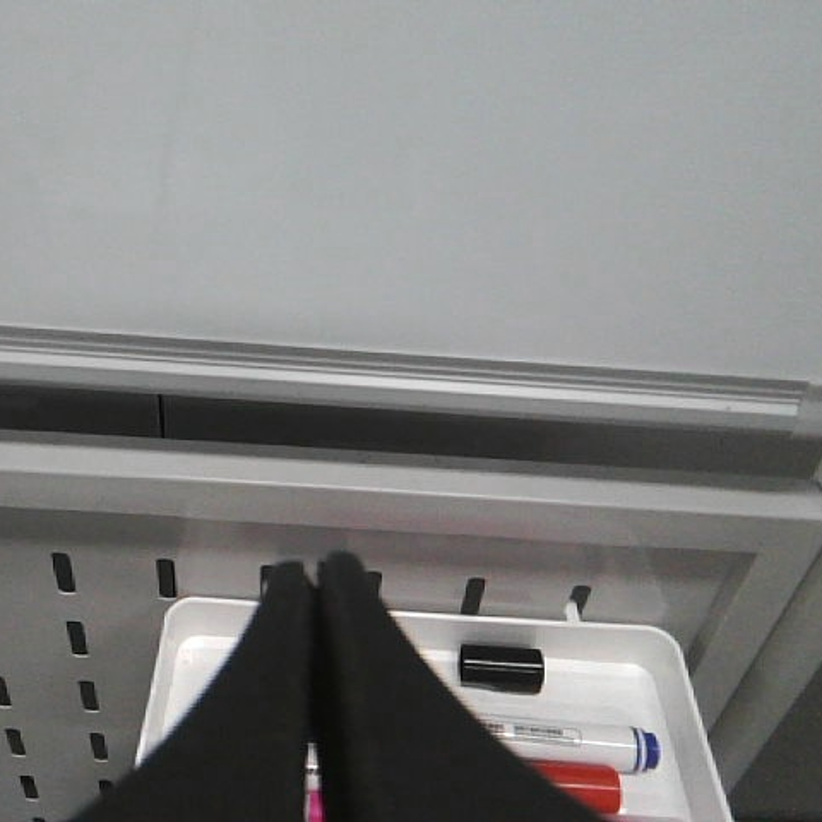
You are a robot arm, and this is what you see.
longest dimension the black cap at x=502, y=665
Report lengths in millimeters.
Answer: It's about 33 millimeters long.
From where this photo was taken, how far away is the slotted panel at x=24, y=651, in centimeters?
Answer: Around 37.5 centimeters.
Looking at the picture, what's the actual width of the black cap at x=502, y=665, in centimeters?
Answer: The black cap at x=502, y=665: about 1.7 centimeters.
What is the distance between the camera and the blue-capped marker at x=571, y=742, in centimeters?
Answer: Somewhere near 30.5 centimeters.
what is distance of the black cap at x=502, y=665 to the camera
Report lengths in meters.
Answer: The camera is 0.330 meters from the black cap at x=502, y=665.
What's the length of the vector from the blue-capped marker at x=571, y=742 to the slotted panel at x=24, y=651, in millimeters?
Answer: Best guess: 233 millimeters.
